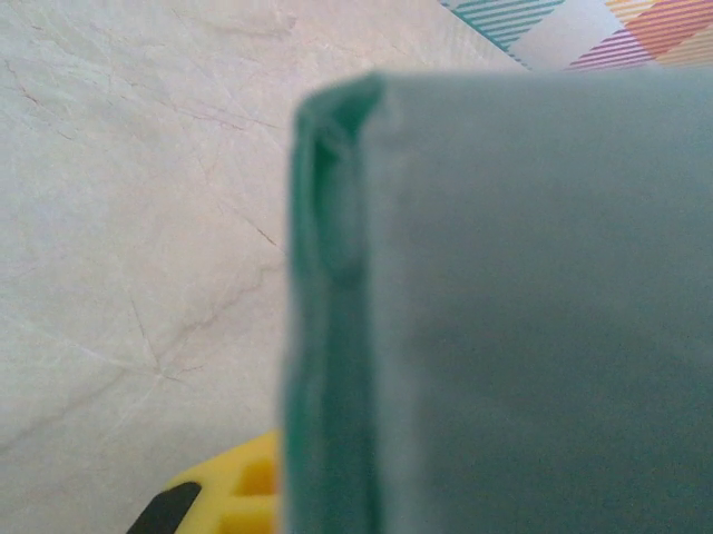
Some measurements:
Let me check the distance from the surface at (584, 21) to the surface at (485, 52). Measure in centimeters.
Roughly 13.8 cm.
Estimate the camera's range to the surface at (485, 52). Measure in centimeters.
About 40.2 cm.
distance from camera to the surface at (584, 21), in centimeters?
Roughly 44.8 cm from the viewpoint.
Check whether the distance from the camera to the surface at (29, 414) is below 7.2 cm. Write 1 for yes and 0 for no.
0
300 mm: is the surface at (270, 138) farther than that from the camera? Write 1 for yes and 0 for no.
0
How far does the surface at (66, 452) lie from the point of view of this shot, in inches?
The surface at (66, 452) sits about 4.7 in away.
